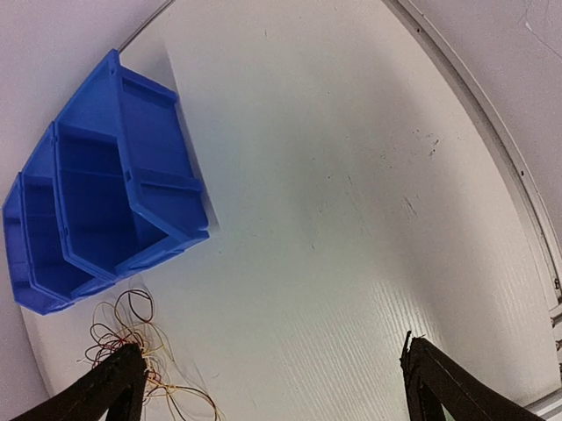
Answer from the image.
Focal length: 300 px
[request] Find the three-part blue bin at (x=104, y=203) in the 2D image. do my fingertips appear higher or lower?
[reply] lower
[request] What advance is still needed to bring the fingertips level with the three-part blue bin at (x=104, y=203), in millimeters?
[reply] around 274mm
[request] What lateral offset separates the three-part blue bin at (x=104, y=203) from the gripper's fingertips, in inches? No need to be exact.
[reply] left 9in
